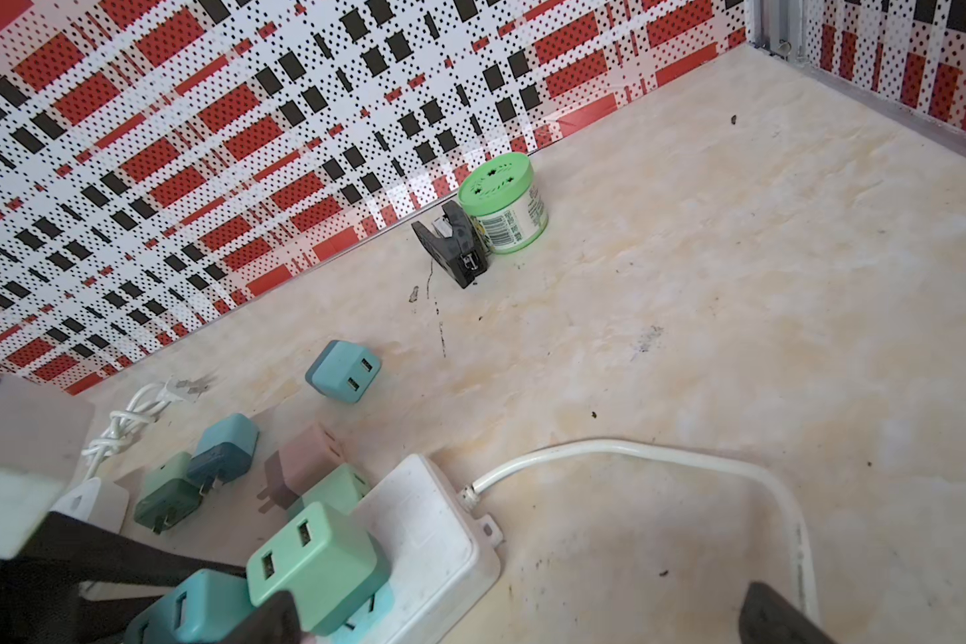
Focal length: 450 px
From the viewpoint of this photo, the blue square socket block at pixel (344, 370) is 347 mm away.
The width across the blue square socket block at pixel (344, 370) works out to 48 mm.
Of the teal plug at pixel (322, 561) and the long white power strip at pixel (437, 544), the camera is closer to the teal plug.
